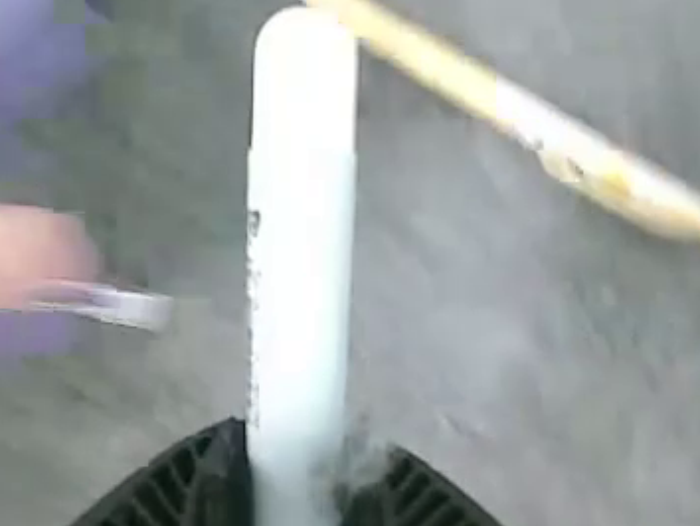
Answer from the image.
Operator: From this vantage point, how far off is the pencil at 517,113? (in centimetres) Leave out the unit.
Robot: 26.0
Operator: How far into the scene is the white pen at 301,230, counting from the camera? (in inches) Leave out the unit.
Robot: 4.7
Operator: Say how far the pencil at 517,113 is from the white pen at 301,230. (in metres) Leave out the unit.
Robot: 0.155
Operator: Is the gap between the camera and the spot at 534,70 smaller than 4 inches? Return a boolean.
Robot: false
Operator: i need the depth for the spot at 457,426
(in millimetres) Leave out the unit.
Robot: 264
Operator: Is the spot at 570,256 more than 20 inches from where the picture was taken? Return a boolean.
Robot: false
